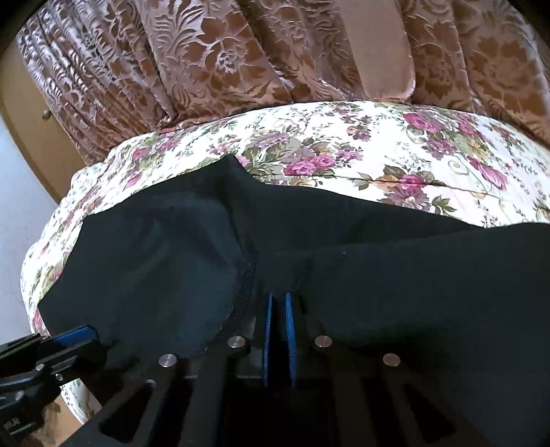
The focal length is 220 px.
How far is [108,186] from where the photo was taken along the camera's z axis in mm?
431

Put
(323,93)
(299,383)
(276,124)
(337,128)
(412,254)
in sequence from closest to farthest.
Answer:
1. (299,383)
2. (412,254)
3. (337,128)
4. (276,124)
5. (323,93)

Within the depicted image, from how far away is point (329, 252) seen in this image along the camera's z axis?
12.5 cm

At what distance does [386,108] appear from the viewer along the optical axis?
30.7cm

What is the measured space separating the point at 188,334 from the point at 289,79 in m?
0.487

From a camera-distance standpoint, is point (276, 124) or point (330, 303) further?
point (276, 124)

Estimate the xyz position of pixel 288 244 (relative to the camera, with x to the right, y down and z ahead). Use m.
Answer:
(0.009, 0.013, 0.142)

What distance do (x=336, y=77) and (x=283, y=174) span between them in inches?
12.66

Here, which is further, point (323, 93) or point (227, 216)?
point (323, 93)

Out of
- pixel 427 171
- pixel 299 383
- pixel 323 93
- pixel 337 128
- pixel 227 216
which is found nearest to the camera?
pixel 299 383

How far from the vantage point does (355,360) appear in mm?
61

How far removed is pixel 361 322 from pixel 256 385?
0.222ft

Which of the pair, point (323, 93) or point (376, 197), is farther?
point (323, 93)

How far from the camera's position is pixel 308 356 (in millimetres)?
67

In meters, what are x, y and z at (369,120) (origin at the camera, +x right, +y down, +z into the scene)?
(0.142, -0.160, 0.289)

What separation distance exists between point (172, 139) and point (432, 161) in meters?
0.514

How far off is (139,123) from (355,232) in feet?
2.224

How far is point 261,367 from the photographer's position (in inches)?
2.45

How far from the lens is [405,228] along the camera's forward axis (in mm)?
123

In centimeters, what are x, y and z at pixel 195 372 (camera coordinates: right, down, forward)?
(-2.8, 5.1, 6.0)

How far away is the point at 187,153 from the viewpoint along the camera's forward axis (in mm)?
357

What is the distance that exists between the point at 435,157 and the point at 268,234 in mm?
226

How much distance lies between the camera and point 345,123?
29.3 centimetres
